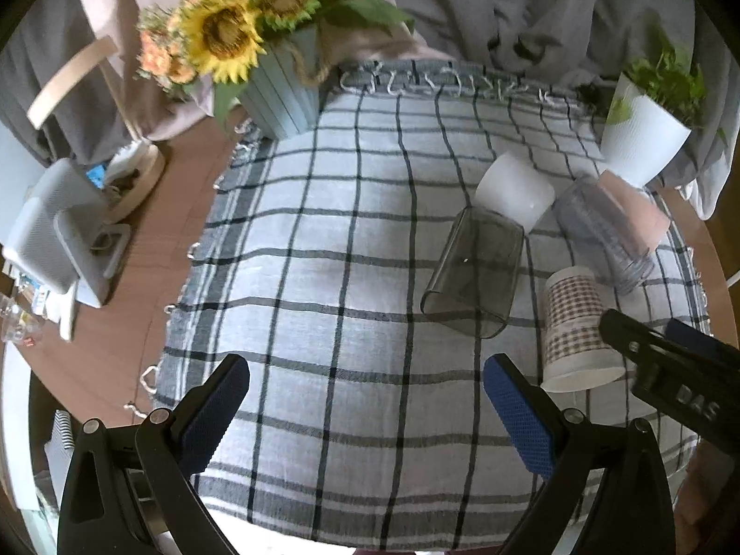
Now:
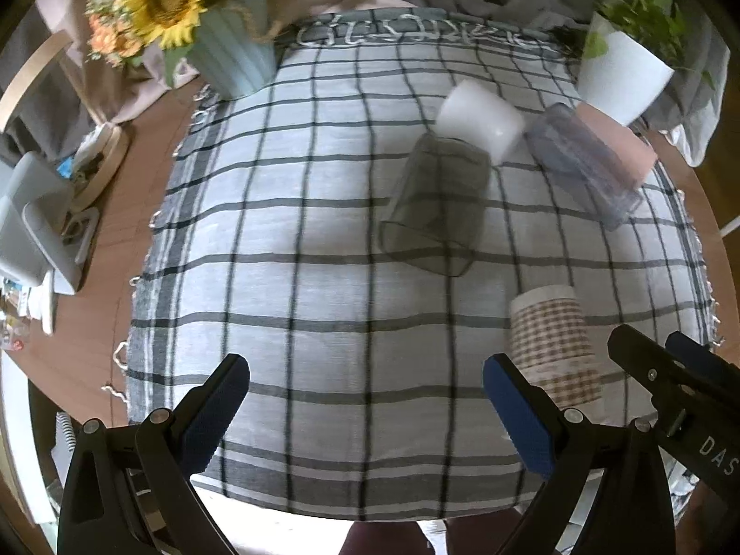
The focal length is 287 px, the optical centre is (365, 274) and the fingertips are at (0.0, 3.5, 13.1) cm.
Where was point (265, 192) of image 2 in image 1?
[310, 243]
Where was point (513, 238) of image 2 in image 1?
[536, 303]
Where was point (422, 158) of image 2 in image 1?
[462, 228]
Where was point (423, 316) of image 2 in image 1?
[455, 372]
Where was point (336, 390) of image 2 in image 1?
[370, 434]
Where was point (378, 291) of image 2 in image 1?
[415, 348]
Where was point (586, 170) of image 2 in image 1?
[604, 237]
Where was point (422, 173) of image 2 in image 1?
[461, 241]
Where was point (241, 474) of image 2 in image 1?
[269, 504]
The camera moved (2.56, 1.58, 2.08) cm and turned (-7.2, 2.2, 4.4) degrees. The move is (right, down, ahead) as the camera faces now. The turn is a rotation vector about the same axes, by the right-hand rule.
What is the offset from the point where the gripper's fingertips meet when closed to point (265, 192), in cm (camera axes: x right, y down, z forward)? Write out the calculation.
Match in image 1: (310, 243)
Lens distortion: too large to triangulate
Depth ≈ 25.1 cm
Right of the camera ≈ -9.4 cm
Down from the camera ≈ -7.7 cm
From the fingertips = (right, down, depth) - fingertips = (-9.4, -7.7, 25.1) - (0.0, 3.5, 13.1) = (-9.4, -11.2, 12.0) cm
Between the fingers? no
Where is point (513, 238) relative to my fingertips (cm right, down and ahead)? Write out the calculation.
Match in image 1: (536, 303)
Lens distortion: too large to triangulate
Depth ≈ 21.6 cm
Right of the camera ≈ 12.4 cm
Down from the camera ≈ -3.1 cm
From the fingertips = (right, down, depth) - fingertips = (12.4, -3.1, 21.6) - (0.0, 3.5, 13.1) = (12.4, -6.6, 8.5) cm
Between the fingers? no
